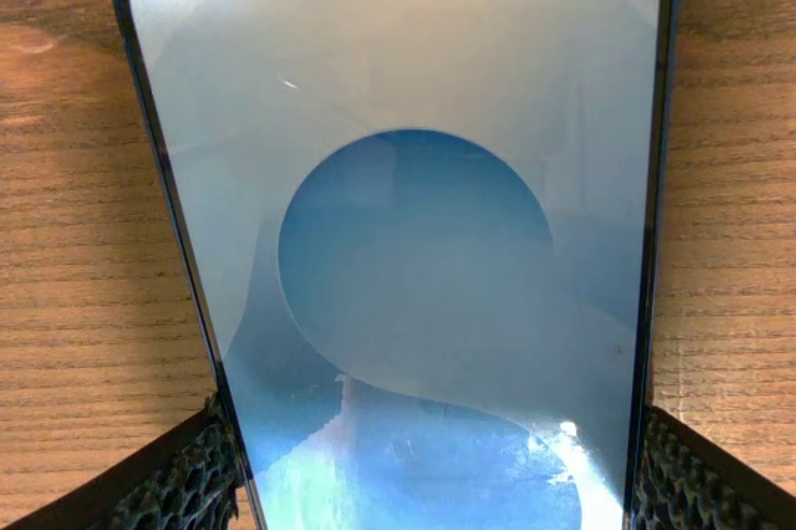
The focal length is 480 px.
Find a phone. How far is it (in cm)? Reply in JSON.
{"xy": [410, 142], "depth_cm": 7.7}
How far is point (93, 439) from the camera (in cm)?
10.0
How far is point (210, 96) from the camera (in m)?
0.076
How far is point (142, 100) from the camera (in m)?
0.077
